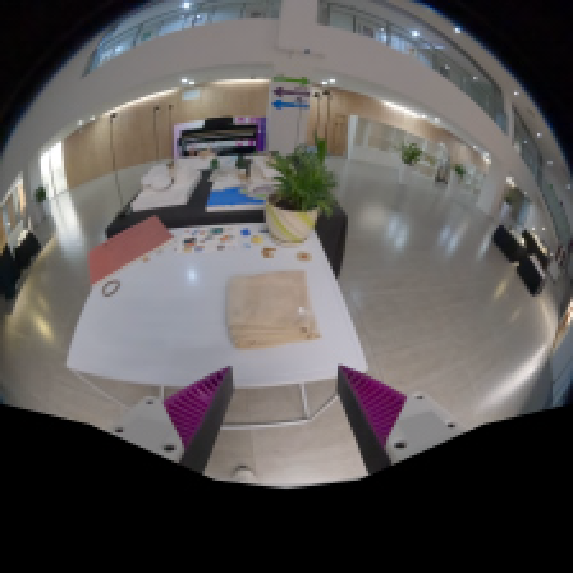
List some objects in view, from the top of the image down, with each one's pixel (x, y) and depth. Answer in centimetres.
potted green plant: [410, 152], 374.6 cm
potted green plant: [241, 164], 148.2 cm
potted green plant: [305, 182], 61.0 cm
red folder: [141, 239], 72.2 cm
folded beige cloth: [264, 310], 52.3 cm

